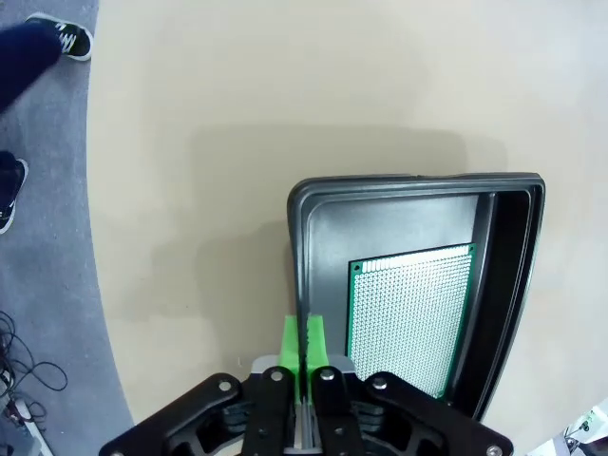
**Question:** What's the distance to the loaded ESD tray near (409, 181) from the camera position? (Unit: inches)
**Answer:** 5 inches

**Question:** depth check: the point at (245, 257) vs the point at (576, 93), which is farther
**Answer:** the point at (576, 93)

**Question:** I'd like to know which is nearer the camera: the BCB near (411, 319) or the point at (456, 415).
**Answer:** the point at (456, 415)

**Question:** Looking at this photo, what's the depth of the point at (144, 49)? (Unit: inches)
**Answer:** 5 inches

